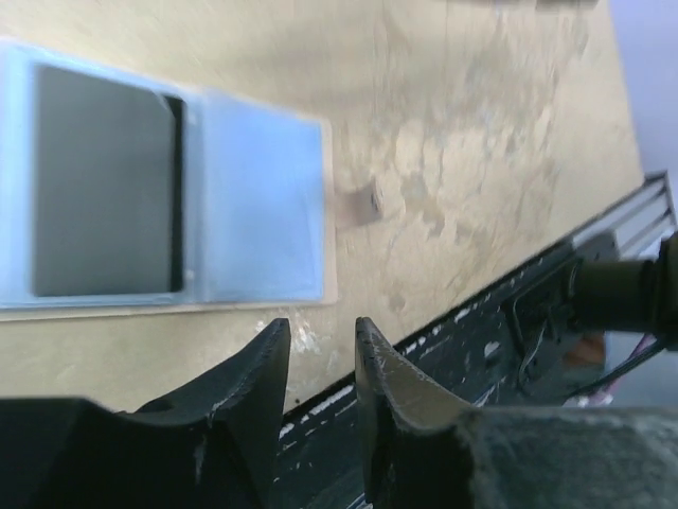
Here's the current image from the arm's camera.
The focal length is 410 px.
camera depth of the point at 305,66: 9.0 in
camera-to-point at 76,147 distance: 6.3 in
the point at 456,15 z-depth: 12.3 in
the point at 340,159 depth estimate: 9.4 in
the point at 568,285 depth: 13.8 in
the point at 402,146 depth value: 10.6 in
distance from camera to the point at 273,217: 8.3 in
the point at 402,146–the point at 456,15 distance: 5.1 in
